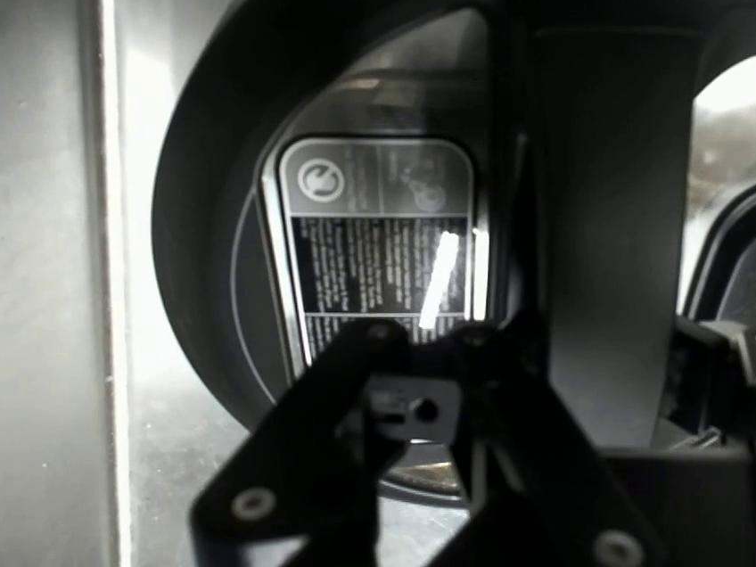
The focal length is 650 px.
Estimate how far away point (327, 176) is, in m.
0.15
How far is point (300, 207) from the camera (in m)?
0.16
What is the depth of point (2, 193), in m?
0.22
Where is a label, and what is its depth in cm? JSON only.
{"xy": [378, 193], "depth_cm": 15.8}
